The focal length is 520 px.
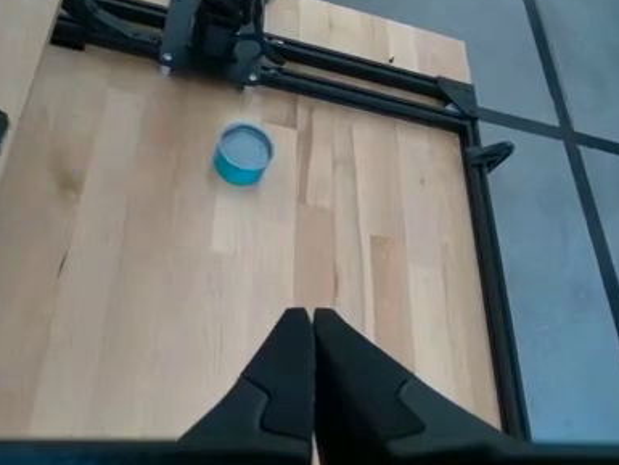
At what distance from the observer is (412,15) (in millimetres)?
2381

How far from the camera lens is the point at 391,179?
687 millimetres

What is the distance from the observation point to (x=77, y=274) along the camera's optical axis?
484 millimetres

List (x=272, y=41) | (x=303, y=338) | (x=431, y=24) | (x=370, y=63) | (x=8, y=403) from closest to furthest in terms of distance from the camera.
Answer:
(x=303, y=338) → (x=8, y=403) → (x=272, y=41) → (x=370, y=63) → (x=431, y=24)

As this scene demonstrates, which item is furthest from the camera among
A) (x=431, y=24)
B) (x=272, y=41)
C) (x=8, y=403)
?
(x=431, y=24)

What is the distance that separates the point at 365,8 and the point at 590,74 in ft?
3.91

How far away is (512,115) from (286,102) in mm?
1874

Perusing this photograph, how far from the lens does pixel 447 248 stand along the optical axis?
0.67 metres

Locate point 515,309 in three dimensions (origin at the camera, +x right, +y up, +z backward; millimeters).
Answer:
(692, -264, -1831)

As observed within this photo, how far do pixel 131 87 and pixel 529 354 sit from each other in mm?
1598

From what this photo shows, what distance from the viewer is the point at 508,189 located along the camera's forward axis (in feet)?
6.86

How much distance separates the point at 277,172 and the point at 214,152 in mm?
80

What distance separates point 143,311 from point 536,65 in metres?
2.52

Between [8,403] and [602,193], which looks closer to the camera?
[8,403]

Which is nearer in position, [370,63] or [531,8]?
[370,63]

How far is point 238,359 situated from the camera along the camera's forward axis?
1.663 ft

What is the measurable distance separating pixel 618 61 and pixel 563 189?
104.6 centimetres

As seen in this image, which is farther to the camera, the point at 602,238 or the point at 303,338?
the point at 602,238

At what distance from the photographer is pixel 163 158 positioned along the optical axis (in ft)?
1.90

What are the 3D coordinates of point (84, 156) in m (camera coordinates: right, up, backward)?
(-0.246, 0.083, -0.541)

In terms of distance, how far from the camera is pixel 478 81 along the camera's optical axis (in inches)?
91.69

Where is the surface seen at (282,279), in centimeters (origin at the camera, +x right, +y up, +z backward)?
(-3.2, -5.1, -56.5)

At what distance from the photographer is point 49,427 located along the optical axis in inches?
16.40
